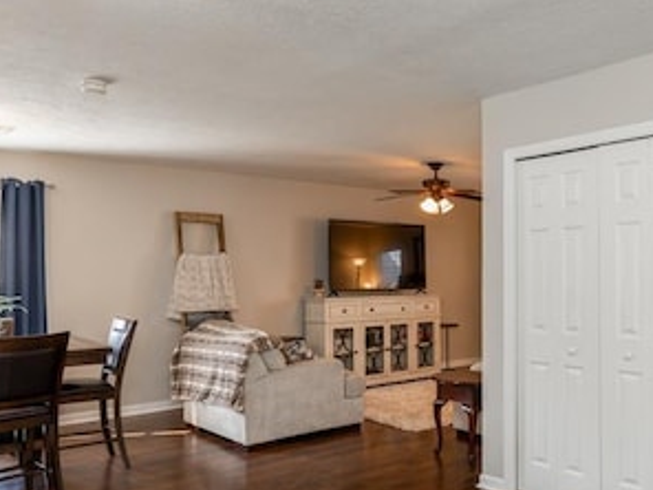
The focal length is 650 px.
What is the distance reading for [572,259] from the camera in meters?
3.40

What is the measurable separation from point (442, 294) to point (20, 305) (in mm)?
4884

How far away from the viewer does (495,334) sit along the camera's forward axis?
12.5 ft

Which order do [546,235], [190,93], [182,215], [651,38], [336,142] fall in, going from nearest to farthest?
[651,38]
[546,235]
[190,93]
[336,142]
[182,215]

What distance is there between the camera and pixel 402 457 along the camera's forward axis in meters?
4.56

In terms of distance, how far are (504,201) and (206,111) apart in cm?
211

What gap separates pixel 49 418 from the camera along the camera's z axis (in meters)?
4.10

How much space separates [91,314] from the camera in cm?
660

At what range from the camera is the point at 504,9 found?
2703 millimetres

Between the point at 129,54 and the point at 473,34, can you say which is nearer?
the point at 473,34

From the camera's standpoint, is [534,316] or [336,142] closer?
[534,316]

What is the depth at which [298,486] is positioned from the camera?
408 centimetres

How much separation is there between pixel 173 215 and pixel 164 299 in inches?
33.0

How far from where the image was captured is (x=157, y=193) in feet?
22.8

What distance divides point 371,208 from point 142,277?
9.52 feet

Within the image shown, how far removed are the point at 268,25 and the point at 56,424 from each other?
2578 millimetres

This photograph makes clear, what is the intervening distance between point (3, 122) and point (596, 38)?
412cm

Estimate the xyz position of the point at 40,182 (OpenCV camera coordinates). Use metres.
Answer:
(-2.35, -0.50, 6.37)

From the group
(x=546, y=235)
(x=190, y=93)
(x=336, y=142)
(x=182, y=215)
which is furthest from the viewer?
(x=182, y=215)

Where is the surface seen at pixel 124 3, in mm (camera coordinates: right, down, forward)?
(-758, -946, 2952)

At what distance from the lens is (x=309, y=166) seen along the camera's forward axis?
267 inches

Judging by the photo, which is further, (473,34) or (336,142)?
(336,142)

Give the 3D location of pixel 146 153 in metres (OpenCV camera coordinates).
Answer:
(-1.49, -0.77, 6.30)
